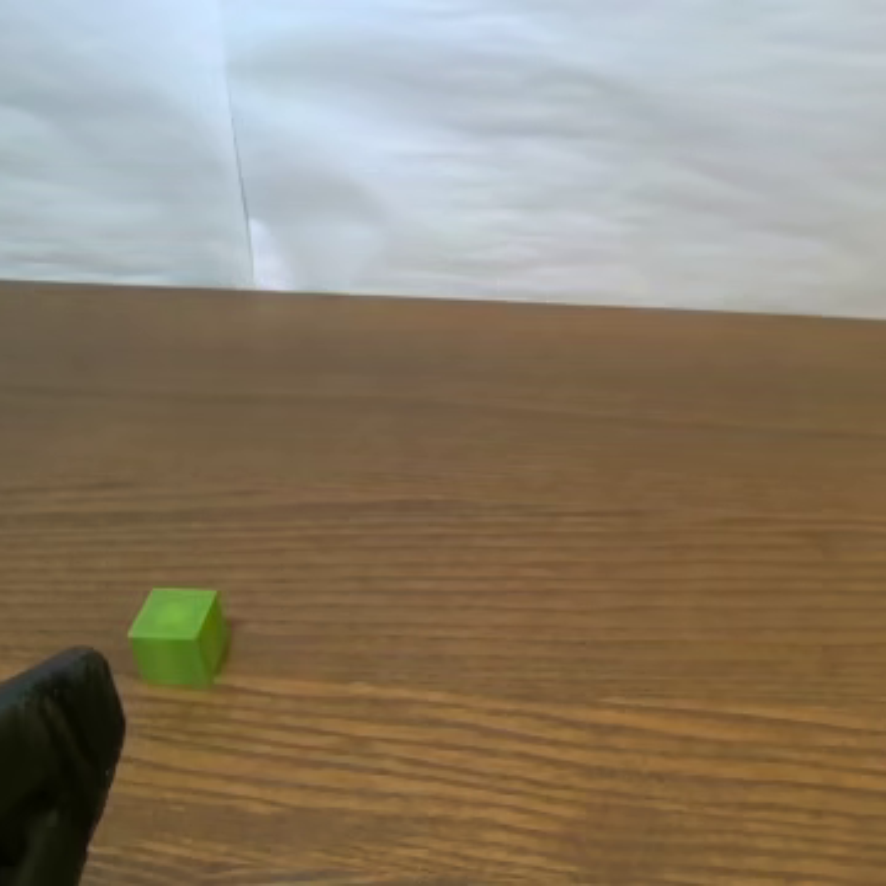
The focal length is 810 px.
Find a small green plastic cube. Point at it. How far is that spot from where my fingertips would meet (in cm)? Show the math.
Where the fingertips would meet: pixel (505, 699), depth ≈ 9.9 cm
Small green plastic cube: pixel (180, 628), depth ≈ 30.0 cm
Forward = object depth - fingertip depth = 30.0 - 9.9 = 20.1 cm
Right of the fingertips ≈ -12.1 cm
Down from the fingertips ≈ 3.6 cm
Distance = sqrt(forward^2 + right^2 + down^2) = sqrt(20.1^2 + (-12.1)^2 + 3.6^2) = 23.7 cm
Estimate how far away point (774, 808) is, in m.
0.273
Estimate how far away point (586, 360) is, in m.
0.560
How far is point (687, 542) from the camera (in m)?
0.393
